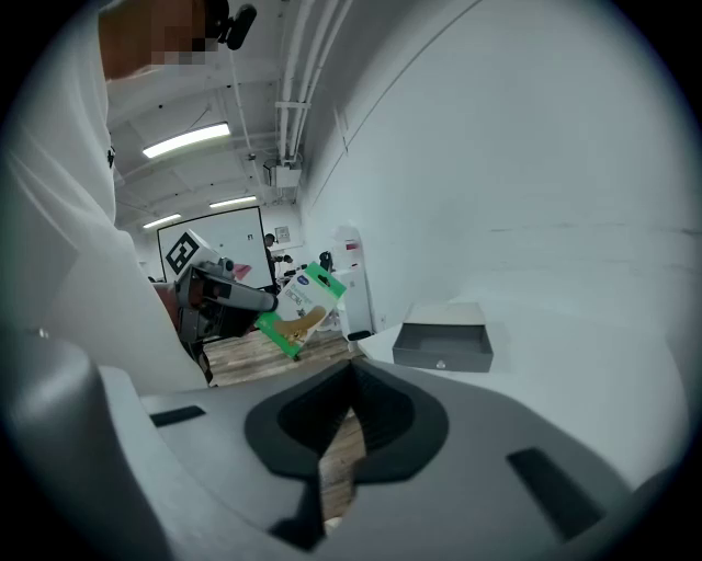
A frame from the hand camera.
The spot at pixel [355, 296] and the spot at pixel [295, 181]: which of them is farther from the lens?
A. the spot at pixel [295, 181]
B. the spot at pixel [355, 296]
A
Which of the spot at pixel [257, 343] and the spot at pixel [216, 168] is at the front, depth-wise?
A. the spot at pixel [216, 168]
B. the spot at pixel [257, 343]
B
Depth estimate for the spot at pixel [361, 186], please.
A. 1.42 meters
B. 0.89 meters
A
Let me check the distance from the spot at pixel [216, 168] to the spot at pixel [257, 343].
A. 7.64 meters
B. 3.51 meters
B
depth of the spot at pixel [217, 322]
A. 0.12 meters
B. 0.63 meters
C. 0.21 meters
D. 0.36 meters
C
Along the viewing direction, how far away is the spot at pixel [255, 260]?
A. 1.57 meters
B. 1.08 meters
A
